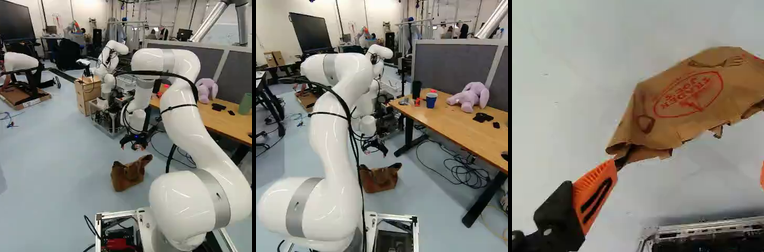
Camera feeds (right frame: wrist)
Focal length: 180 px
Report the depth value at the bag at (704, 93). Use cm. Roughly 37.3cm.
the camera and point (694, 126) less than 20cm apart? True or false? False.
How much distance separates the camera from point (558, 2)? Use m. Roughly 0.617m.
